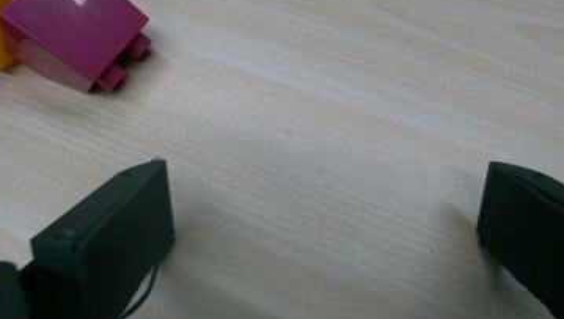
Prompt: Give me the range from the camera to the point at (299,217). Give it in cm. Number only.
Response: 10

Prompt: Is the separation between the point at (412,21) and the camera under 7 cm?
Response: no

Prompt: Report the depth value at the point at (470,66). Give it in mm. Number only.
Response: 128

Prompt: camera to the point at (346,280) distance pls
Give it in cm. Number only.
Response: 10

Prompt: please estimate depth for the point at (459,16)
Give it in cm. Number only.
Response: 14

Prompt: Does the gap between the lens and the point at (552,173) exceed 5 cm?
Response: yes

